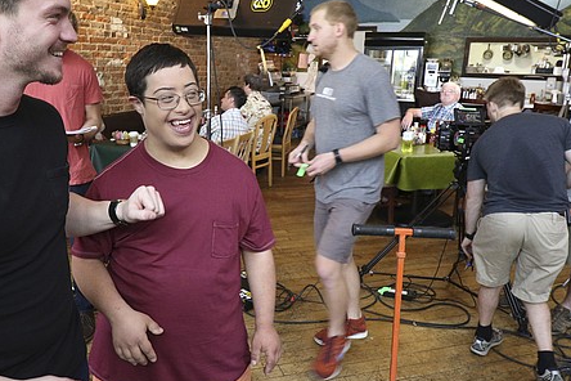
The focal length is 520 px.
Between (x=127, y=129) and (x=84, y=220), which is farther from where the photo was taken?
(x=127, y=129)

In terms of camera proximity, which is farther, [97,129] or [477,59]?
[477,59]

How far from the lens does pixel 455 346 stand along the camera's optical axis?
296 cm

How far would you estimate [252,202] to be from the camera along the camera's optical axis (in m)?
1.39

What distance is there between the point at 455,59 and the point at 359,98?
28.1 ft

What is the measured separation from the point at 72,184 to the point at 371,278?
2174 mm

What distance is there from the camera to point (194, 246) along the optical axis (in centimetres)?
128

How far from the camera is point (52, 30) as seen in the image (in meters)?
0.82

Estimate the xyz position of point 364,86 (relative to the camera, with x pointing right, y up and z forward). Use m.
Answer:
(0.35, 0.47, 2.38)

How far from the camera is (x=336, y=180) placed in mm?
2495

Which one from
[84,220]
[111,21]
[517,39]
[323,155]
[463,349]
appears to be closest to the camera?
[84,220]

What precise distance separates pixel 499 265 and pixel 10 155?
2334mm

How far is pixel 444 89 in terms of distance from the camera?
586cm

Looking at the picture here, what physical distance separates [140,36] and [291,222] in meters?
3.22

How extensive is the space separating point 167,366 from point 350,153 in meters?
1.35

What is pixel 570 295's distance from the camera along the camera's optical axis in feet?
10.4

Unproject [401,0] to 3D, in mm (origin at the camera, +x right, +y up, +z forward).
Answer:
(2251, 3738, 10363)

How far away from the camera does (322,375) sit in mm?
2576

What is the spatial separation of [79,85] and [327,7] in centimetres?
146

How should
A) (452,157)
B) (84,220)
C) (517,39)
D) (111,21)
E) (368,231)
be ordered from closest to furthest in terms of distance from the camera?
(84,220)
(368,231)
(452,157)
(111,21)
(517,39)

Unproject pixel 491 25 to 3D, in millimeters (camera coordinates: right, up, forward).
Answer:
(3768, 3058, 9883)

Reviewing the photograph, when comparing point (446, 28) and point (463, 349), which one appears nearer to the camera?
point (463, 349)

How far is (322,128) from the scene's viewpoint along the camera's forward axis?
2530mm
